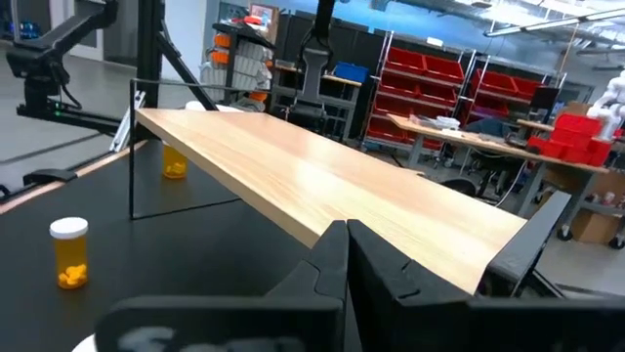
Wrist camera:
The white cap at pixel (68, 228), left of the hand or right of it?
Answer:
Left for the white cap at pixel (68, 228).
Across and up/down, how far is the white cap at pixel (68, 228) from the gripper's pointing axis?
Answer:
It's 0.225 m left and 0.082 m down in the gripper's frame.
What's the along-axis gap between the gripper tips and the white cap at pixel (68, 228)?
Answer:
Still 0.145 m.
